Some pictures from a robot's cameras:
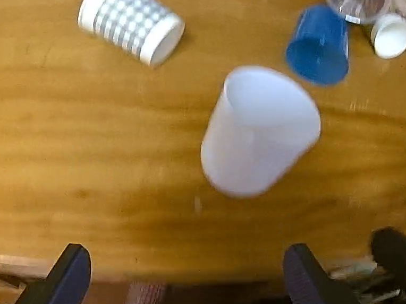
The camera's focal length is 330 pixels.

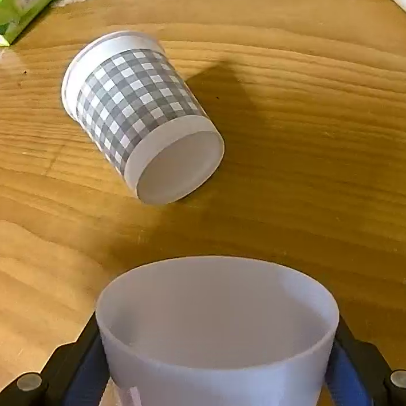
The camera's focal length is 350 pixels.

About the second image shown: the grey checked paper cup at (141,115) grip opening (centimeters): 5.5
